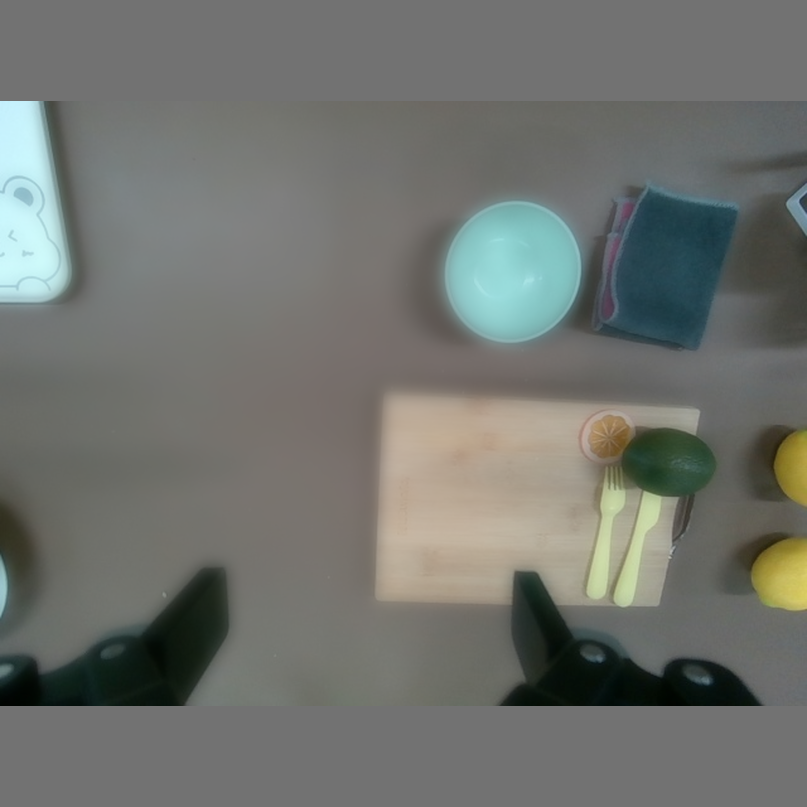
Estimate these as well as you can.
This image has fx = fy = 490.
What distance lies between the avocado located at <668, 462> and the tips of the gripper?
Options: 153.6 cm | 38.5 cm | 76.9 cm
38.5 cm

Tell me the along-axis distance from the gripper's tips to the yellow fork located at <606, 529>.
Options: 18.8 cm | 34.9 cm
34.9 cm

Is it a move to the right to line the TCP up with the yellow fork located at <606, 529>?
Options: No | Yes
Yes

